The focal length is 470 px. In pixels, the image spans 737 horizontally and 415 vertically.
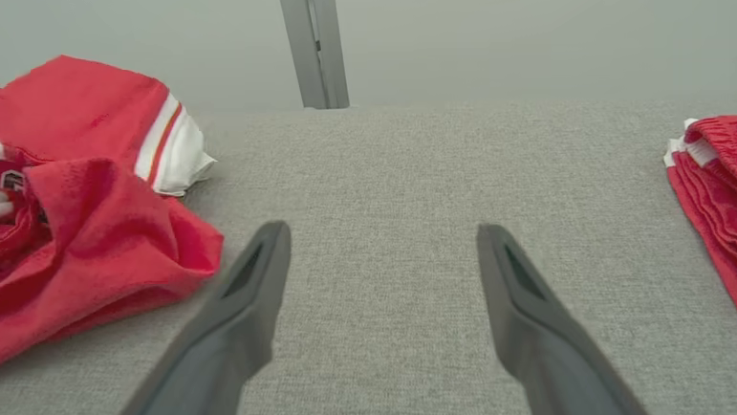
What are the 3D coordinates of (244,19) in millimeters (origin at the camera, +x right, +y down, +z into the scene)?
(-181, -272, 677)

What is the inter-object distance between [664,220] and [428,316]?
14.4 cm

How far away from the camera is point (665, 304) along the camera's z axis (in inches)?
8.34

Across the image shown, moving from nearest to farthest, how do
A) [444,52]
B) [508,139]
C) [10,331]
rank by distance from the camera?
[10,331] < [508,139] < [444,52]

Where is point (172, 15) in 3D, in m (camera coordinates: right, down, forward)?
(-0.288, -0.281, 0.682)

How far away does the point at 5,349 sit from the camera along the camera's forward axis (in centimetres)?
20.9

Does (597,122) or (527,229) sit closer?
(527,229)

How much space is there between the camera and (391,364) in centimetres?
20.1

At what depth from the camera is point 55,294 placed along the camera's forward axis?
0.208 m

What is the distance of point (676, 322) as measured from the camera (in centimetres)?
20.3

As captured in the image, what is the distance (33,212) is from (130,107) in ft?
0.263

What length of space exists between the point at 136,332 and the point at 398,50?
56.1 cm

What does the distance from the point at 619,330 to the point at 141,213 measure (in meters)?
0.219

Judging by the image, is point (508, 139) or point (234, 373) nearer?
point (234, 373)

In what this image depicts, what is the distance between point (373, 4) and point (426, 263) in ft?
1.674

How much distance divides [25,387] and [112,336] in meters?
0.041

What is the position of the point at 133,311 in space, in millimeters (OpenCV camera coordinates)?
(-116, 51, 231)

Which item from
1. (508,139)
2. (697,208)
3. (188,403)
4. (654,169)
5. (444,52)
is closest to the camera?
(188,403)

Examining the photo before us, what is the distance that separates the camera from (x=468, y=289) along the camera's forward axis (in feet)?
0.750

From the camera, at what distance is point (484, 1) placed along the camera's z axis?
0.633m

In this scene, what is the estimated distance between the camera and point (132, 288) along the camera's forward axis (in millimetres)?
215

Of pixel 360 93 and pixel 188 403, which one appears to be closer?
pixel 188 403

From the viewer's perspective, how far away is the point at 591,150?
1.048 ft
